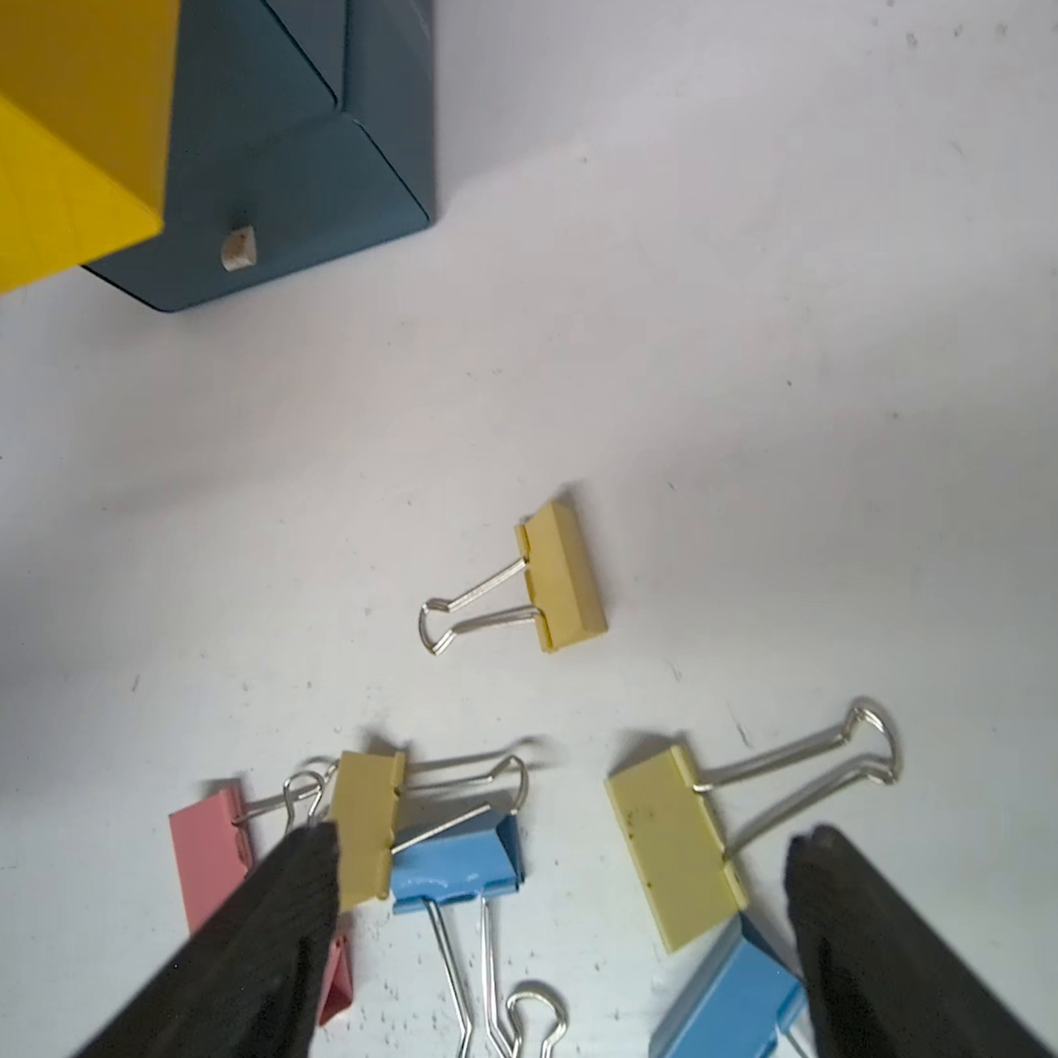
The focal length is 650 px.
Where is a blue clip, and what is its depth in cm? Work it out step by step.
Position in the image: (460, 865)
Endpoints: (391, 872), (519, 848)
Apparent span = sqrt((519 - 391)**2 + (872 - 848)**2) = 130 px
Actual span ~ 5.0 cm
Distance from the camera = focal length * actual span / apparent span = 650 * 5.0 / 130 = 25.0 cm
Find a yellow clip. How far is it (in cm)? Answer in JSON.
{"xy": [564, 610], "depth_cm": 25.6}
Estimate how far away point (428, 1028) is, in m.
0.242
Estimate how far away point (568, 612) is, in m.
0.254
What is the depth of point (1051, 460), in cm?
22.5
